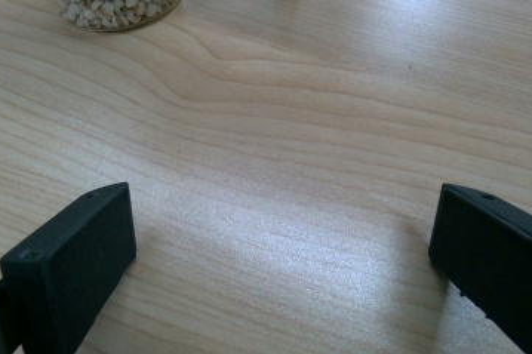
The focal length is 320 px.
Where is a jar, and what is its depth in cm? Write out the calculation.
Position in the image: (95, 15)
Endpoints: (61, 15), (165, 15)
Apparent span = 165 - 61 = 104 px
True span ~ 4.5 cm
Depth = focal length * true span / apparent span = 320 * 4.5 / 104 = 13.8 cm
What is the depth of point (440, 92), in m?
0.128
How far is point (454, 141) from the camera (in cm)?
11.8
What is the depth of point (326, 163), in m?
0.113
